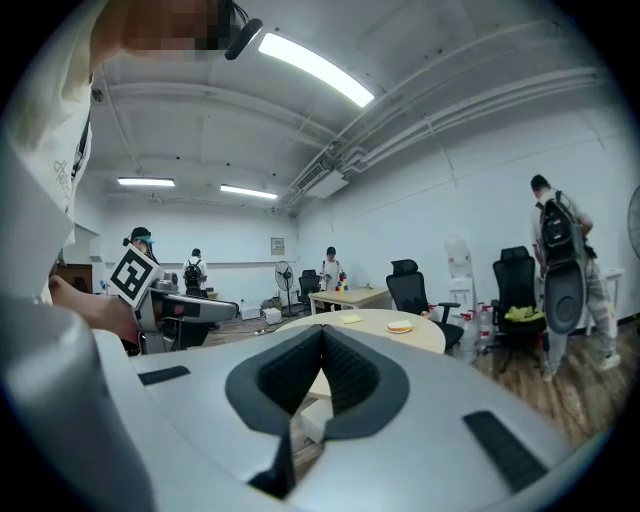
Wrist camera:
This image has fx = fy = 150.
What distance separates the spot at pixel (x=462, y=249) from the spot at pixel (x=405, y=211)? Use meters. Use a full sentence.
Going straight from the spot at pixel (x=462, y=249) to the spot at pixel (x=405, y=211) covers 1.02m.
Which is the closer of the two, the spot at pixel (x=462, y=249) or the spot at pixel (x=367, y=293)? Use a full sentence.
Between the spot at pixel (x=462, y=249) and the spot at pixel (x=367, y=293), the one more in the foreground is the spot at pixel (x=462, y=249).
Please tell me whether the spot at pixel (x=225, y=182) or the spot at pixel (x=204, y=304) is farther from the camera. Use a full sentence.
Comparing how far the spot at pixel (x=225, y=182) and the spot at pixel (x=204, y=304) are from the camera, the farther is the spot at pixel (x=225, y=182).
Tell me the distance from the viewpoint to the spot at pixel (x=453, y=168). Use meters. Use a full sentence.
By my estimate, the spot at pixel (x=453, y=168) is 1.48m from the camera.
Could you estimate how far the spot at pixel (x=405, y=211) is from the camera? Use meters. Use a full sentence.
The distance between the lens and the spot at pixel (x=405, y=211) is 2.12m.
